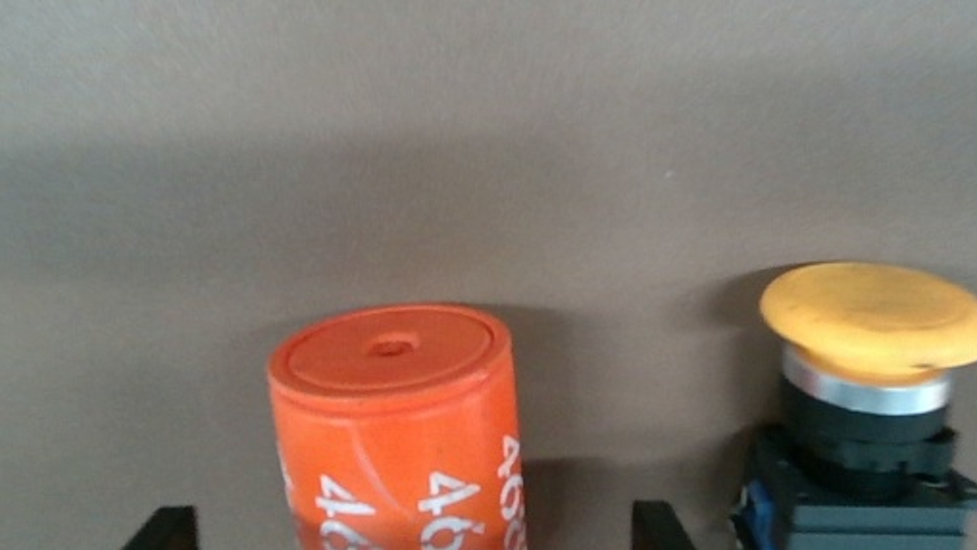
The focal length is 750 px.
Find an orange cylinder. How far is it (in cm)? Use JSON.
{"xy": [393, 399], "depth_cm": 12.1}
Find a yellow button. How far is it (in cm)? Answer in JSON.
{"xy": [872, 322], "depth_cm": 12.8}
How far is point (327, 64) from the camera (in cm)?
14.5
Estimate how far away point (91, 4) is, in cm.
14.5
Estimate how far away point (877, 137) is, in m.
0.143
